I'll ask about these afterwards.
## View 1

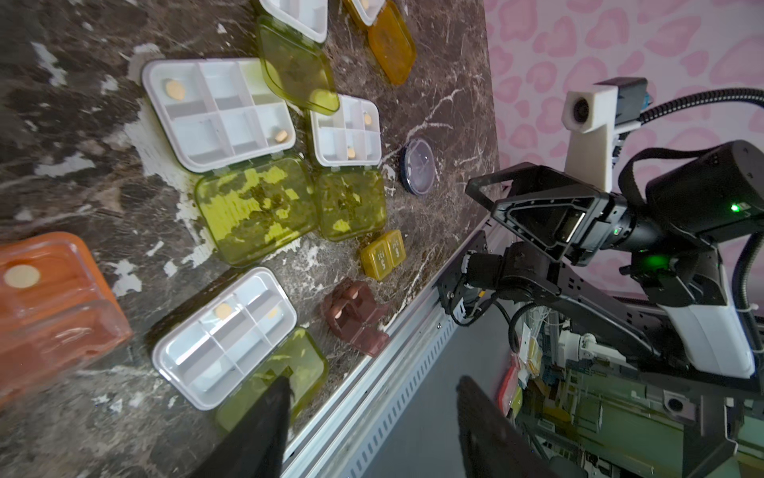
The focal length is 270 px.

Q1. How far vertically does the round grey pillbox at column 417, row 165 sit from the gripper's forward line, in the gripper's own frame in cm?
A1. Up by 0.4 centimetres.

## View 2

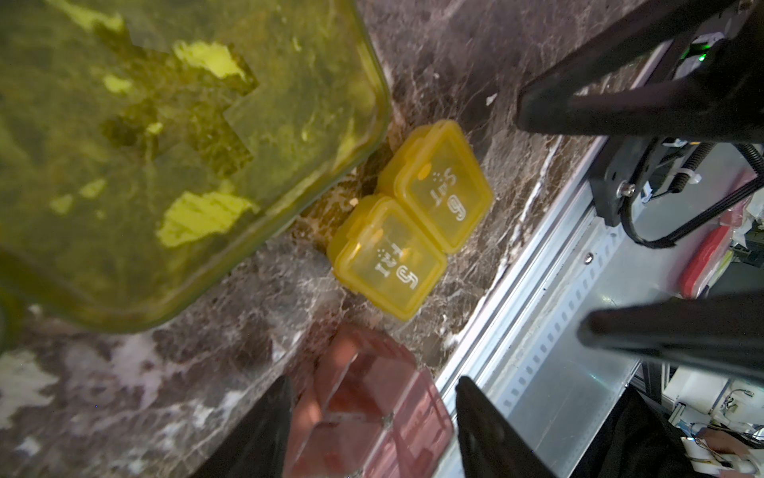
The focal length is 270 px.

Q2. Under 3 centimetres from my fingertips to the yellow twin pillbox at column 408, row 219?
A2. No.

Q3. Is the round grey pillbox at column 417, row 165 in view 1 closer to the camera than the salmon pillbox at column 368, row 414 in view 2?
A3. No.

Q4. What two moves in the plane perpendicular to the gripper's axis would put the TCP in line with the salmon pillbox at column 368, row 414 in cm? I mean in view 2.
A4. Left by 0.2 centimetres, down by 2.5 centimetres.

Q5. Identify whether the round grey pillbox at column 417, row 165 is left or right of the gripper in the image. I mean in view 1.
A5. Right.

